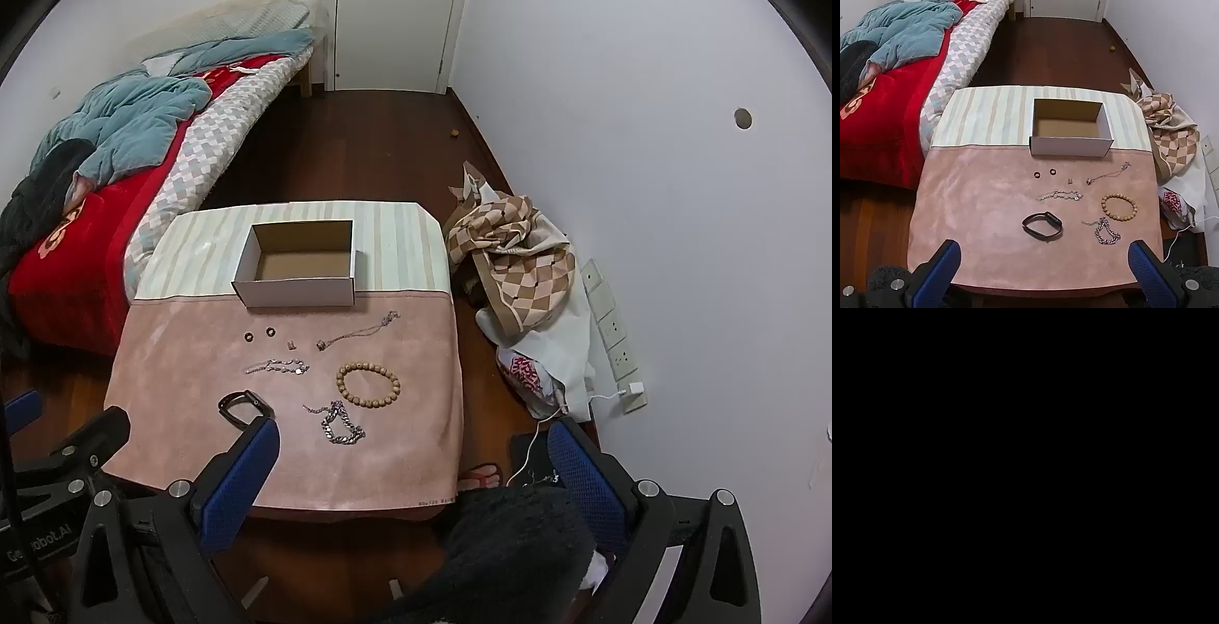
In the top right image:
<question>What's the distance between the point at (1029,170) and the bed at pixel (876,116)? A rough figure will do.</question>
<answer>52 centimetres</answer>
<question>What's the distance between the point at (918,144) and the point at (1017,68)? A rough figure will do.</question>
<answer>108 centimetres</answer>
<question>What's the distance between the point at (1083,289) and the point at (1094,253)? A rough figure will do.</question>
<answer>7 centimetres</answer>
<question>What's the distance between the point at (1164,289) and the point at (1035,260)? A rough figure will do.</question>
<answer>33 centimetres</answer>
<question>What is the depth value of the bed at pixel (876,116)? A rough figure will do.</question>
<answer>51 centimetres</answer>
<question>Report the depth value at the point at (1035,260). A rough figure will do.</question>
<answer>35 centimetres</answer>
